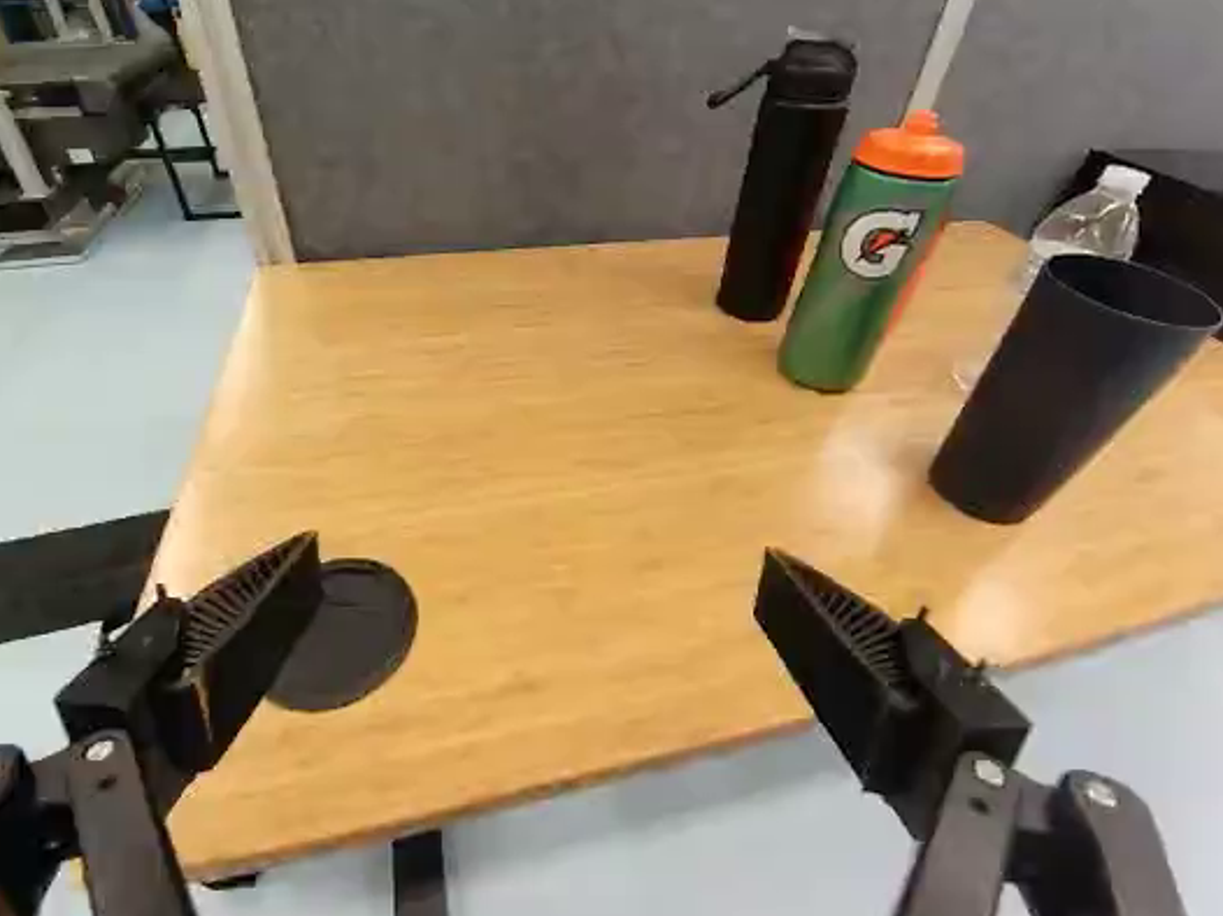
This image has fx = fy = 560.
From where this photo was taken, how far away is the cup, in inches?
Estimated at 12.7 inches.
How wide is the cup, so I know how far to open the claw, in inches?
It measures about 3.4 inches.
